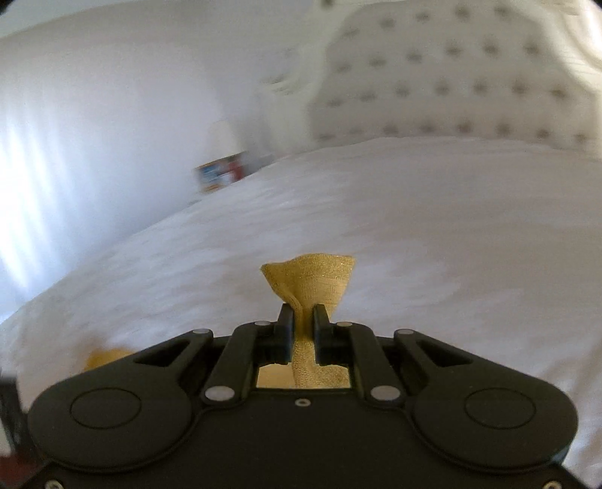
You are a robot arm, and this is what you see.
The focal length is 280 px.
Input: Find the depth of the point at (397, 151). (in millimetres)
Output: The camera is separated from the point at (397, 151) by 817 millimetres.
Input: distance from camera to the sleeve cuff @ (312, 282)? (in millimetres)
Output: The sleeve cuff @ (312, 282) has a depth from the camera of 135 millimetres.
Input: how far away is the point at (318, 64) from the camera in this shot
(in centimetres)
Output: Along the camera's viewing axis, the point at (318, 64) is 105.8 centimetres out.
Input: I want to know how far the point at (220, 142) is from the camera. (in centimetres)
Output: The point at (220, 142) sits 155.7 centimetres from the camera.
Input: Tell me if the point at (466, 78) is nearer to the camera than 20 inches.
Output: No
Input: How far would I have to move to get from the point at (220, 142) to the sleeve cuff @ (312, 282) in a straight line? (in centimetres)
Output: The sleeve cuff @ (312, 282) lies at a distance from the point at (220, 142) of about 164.7 centimetres.
